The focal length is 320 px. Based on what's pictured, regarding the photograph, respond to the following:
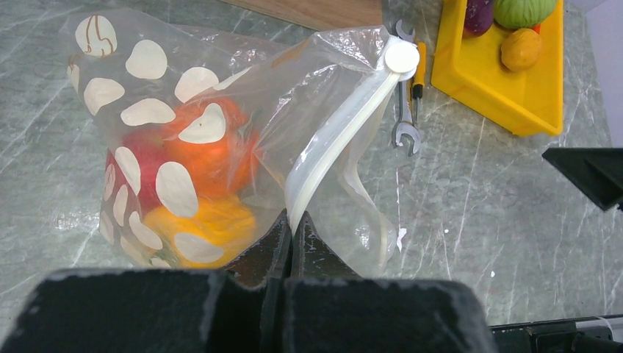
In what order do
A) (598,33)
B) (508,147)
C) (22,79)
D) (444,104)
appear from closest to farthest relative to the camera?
(22,79)
(444,104)
(508,147)
(598,33)

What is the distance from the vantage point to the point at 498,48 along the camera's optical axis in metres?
0.599

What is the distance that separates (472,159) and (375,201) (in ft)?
0.681

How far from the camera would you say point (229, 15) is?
39.3 centimetres

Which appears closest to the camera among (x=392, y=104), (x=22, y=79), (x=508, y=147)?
(x=22, y=79)

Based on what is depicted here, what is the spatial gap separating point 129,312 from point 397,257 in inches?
16.46

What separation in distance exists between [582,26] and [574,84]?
197 mm

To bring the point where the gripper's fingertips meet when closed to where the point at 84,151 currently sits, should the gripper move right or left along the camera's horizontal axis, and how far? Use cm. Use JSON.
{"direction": "left", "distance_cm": 21.2}

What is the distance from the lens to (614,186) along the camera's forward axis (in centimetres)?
29.6

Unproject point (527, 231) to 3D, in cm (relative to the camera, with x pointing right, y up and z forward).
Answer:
(36.5, -8.9, 52.9)

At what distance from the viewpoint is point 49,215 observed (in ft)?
0.924

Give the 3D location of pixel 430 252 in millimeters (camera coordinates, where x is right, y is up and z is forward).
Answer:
(166, -103, 440)

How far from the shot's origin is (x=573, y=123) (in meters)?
0.657

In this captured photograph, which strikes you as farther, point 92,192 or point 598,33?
point 598,33

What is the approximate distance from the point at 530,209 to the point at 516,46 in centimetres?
28.7

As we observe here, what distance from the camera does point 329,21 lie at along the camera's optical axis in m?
0.442

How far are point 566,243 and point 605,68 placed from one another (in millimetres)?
482

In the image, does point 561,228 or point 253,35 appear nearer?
point 253,35

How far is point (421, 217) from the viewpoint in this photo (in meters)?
0.446

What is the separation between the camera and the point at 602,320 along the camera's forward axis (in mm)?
555

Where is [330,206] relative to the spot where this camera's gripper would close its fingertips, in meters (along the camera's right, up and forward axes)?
(0.031, -0.017, 0.244)

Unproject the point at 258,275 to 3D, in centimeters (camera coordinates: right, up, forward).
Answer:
(-1.2, -2.3, 7.6)

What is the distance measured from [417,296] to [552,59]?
73.2 cm

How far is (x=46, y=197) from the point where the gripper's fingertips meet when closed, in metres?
0.269

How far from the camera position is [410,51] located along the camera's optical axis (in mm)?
132

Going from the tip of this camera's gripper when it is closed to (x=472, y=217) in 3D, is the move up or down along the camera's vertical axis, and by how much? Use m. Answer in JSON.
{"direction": "down", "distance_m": 0.042}

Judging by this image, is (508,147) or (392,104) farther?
(508,147)
